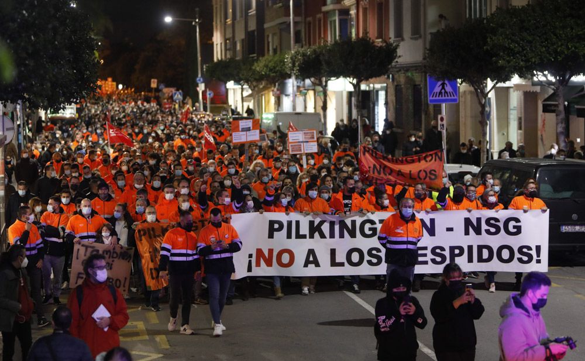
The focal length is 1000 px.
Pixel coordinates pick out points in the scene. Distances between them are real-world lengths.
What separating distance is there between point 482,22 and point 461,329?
2129 cm

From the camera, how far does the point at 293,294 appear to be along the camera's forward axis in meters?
15.0

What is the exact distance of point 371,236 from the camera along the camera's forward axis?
591 inches

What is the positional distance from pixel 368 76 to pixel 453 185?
23.3 m

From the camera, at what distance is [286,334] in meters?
12.1

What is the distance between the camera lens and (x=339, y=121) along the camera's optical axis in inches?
2165

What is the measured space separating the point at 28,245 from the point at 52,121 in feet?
195

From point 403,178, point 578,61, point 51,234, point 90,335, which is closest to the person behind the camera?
point 90,335

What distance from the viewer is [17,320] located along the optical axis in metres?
10.2

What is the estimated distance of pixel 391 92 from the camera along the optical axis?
147ft

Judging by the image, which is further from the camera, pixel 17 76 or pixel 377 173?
pixel 377 173

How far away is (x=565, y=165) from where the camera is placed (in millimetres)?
16812

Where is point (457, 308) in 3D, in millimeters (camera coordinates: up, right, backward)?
(-1046, 1350, -8211)

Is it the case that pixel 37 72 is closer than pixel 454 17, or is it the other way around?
pixel 37 72

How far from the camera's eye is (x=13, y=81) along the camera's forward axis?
1038 centimetres

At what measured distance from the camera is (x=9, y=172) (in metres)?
24.3

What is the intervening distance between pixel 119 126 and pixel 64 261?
130 feet

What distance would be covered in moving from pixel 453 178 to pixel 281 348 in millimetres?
10335

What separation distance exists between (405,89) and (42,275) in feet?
98.1

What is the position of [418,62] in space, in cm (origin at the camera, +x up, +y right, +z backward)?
(480, 513, -4072)

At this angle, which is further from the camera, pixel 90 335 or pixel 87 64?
pixel 87 64

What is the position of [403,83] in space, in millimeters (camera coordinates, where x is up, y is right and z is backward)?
(4145, 4760, -43000)

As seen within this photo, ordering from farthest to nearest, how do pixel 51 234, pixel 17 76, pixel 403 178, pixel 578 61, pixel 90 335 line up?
pixel 578 61
pixel 403 178
pixel 51 234
pixel 17 76
pixel 90 335
